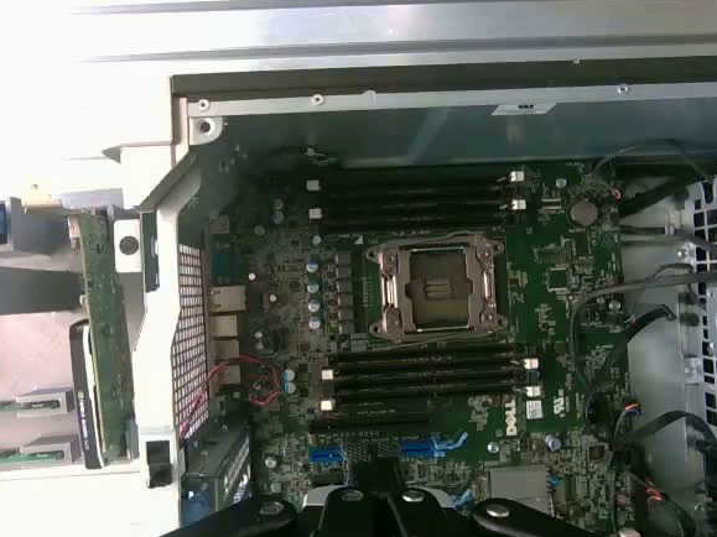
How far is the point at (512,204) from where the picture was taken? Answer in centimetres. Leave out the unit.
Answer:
35.6
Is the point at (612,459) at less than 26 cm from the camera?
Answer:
no
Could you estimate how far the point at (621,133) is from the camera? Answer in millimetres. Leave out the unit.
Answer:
311
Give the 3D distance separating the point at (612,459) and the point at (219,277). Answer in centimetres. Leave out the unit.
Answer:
31.9
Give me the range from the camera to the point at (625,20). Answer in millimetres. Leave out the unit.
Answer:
401
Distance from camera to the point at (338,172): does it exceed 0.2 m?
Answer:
yes
